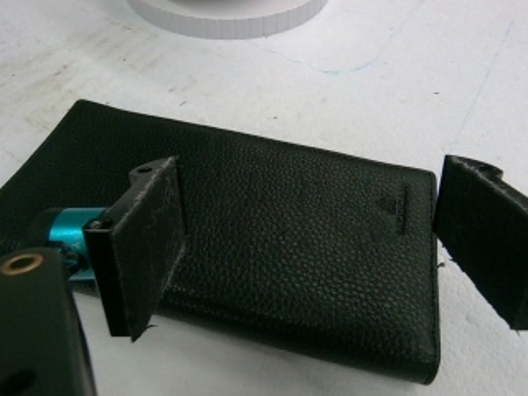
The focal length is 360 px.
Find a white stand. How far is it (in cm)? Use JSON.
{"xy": [225, 20], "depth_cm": 24.4}
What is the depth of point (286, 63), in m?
0.238
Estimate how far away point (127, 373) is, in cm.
13.0
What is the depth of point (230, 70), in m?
0.232
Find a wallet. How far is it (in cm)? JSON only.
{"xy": [304, 273], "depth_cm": 13.4}
